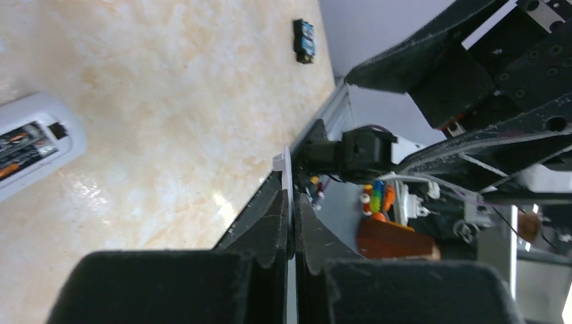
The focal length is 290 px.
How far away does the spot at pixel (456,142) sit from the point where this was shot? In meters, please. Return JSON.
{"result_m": 0.155}
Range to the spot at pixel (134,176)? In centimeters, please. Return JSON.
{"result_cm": 24.9}
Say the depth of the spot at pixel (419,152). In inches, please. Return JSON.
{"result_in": 6.2}
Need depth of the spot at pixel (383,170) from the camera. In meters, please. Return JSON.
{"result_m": 0.447}
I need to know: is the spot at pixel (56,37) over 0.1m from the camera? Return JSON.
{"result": true}
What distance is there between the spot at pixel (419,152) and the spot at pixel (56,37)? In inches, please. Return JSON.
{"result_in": 9.8}
